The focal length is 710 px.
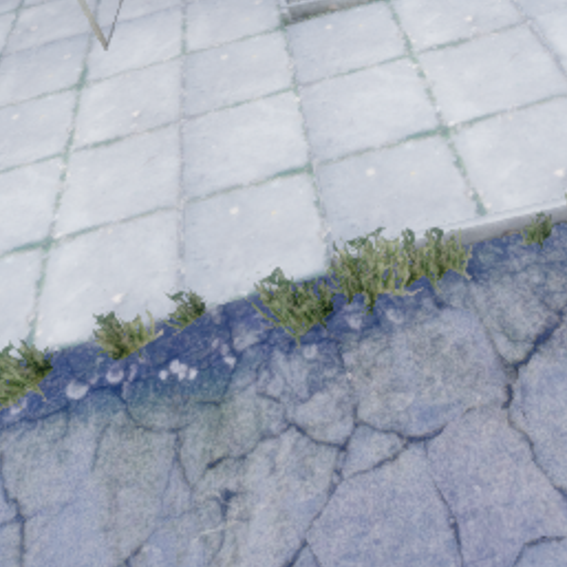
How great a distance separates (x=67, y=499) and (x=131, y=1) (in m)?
5.38

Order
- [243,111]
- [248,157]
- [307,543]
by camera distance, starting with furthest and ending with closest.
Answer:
[243,111], [248,157], [307,543]

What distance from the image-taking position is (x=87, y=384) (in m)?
4.51

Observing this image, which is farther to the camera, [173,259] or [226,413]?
[173,259]

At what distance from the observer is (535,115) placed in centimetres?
474

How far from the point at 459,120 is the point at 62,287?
9.87 ft

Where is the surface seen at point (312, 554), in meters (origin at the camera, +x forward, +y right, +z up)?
(3.55, 0.16, -1.19)

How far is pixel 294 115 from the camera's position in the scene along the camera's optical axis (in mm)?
5489

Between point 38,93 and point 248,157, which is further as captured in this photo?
point 38,93

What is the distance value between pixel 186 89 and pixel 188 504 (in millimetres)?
3602

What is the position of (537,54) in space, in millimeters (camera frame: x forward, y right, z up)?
(5116, 1985, 1788)

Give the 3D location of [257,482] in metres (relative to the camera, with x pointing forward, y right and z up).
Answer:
(3.83, -0.11, -0.94)

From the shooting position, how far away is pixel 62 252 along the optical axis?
17.3 ft

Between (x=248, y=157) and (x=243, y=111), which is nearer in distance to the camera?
(x=248, y=157)

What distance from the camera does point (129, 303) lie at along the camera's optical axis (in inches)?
189

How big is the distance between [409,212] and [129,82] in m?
3.25

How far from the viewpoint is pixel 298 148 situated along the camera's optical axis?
5239mm

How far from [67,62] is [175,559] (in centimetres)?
503

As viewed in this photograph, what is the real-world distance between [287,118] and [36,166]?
2.16 metres

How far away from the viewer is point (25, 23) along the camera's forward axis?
7.79 meters

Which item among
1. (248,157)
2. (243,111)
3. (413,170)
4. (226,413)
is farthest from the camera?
(243,111)

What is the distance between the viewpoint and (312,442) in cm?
386

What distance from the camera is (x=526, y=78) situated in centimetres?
499
